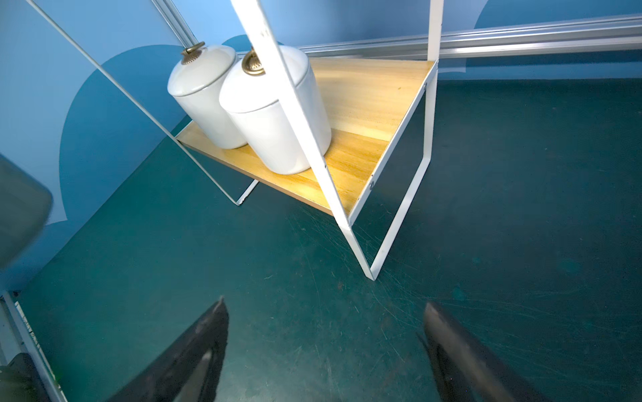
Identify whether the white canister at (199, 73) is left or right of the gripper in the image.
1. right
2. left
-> 2. left
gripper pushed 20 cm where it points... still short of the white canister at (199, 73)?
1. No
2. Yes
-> 1. No
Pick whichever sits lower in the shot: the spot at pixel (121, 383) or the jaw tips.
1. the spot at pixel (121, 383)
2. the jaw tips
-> 1. the spot at pixel (121, 383)
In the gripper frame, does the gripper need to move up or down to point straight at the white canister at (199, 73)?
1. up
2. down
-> 1. up
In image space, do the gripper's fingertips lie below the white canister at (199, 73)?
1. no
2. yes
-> 2. yes
